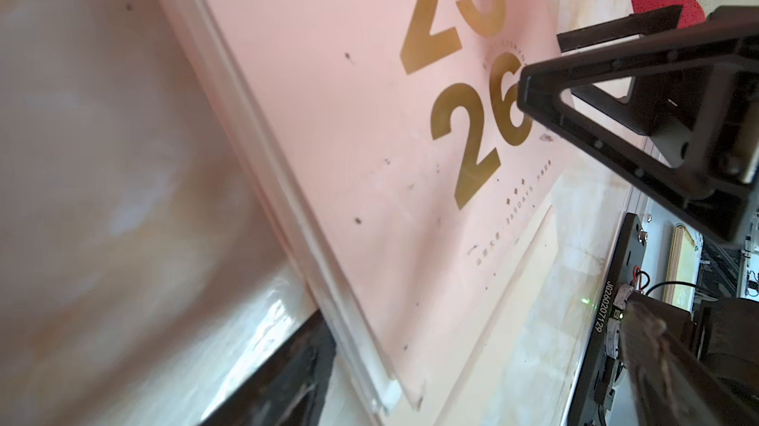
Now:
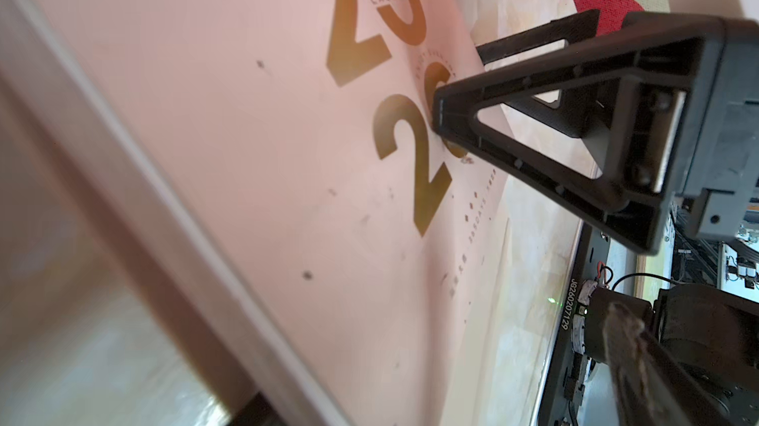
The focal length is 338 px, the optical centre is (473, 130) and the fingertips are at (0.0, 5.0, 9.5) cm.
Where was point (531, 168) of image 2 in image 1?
[611, 150]
